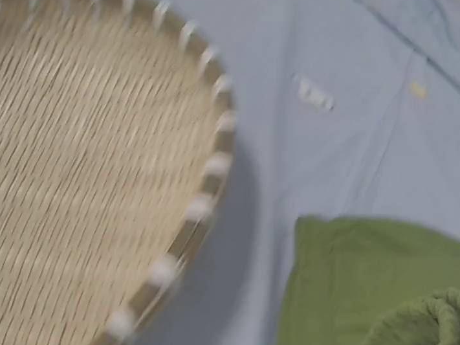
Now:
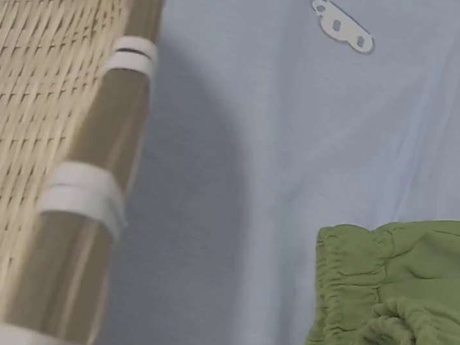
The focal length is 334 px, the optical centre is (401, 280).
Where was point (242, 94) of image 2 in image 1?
[252, 138]
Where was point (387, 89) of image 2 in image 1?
[341, 134]
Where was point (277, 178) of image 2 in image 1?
[272, 187]
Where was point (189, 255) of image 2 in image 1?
[224, 224]
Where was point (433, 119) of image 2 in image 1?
[373, 153]
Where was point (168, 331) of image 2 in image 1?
[211, 262]
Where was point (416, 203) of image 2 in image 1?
[358, 206]
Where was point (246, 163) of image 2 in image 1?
[255, 177]
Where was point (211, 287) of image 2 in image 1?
[235, 241]
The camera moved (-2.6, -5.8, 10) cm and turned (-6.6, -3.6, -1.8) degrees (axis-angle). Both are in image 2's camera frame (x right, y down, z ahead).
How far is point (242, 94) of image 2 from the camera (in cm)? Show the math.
Match in image 1: (252, 138)
Lens distortion: too large to triangulate
Estimated depth ≈ 13.9 cm
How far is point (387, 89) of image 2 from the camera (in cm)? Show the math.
Match in image 1: (341, 134)
Lens distortion: too large to triangulate
Estimated depth ≈ 19.9 cm
